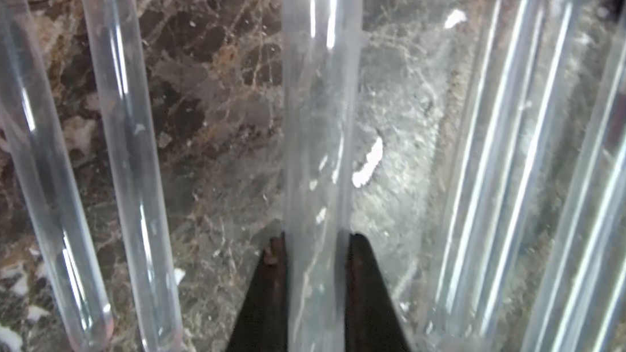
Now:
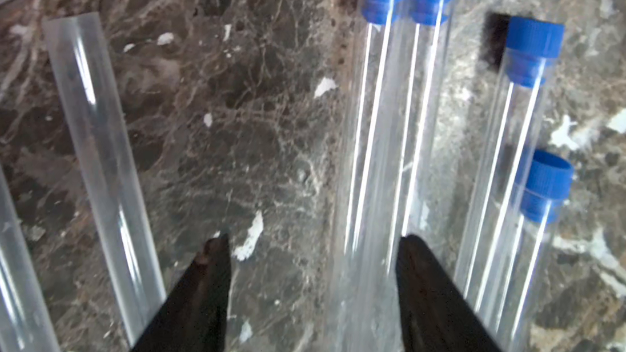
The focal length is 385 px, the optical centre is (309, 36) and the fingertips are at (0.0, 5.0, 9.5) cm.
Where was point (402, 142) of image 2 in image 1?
[524, 80]
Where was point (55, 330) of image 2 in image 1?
[170, 242]
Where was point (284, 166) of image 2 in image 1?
[408, 94]
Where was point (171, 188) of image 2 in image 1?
[304, 107]
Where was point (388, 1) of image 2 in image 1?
out of view
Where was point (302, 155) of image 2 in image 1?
[427, 84]
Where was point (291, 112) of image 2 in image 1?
[421, 41]
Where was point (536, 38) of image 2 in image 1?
out of view
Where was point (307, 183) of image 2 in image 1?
[429, 113]
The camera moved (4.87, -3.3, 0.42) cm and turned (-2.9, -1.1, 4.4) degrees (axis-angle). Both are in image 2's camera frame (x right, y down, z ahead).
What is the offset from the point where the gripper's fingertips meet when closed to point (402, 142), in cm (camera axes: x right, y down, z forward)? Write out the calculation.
In image 1: (524, 80)
Lens distortion: small
Without the rotation = (524, 80) rotated by (2.9, 1.1, -4.4) degrees = (535, 44)
Parallax in x = 535 - 402 = 133 px
Pixels from centre = 535 - 309 = 226 px
Depth = (focal length * move right - pixels from centre * move ahead) / parallax = (385 * 4.87 - 226 * 0.42) / 133 = (1874.95 - 94.92) / 133 = 1780.03 / 133 = 13.4 cm
Right of the camera: about 3.2 cm
Down from the camera: about 3.4 cm
Offset = (right, down, depth) - fingertips = (3.2, 3.4, 13.4) - (0.0, 5.0, 9.5) = (3.2, -1.6, 3.9) cm
Between the fingers? no
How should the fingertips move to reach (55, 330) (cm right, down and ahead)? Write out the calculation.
In image 1: (170, 242)
Lens distortion: small
Without the rotation = (170, 242) rotated by (2.9, 1.1, -4.4) degrees = (197, 226)
Parallax in x = 197 - 55 = 142 px
Pixels from centre = 197 - 309 = -112 px
Depth = (focal length * move right - pixels from centre * move ahead) / parallax = (385 * 4.87 - (-112) * 0.42) / 142 = (1874.95 - (-47.04)) / 142 = 1921.99 / 142 = 13.5 cm
Right of the camera: about -8.9 cm
Down from the camera: about 9.7 cm
Offset = (right, down, depth) - fingertips = (-8.9, 9.7, 13.5) - (0.0, 5.0, 9.5) = (-8.9, 4.7, 4.0) cm
Between the fingers? no
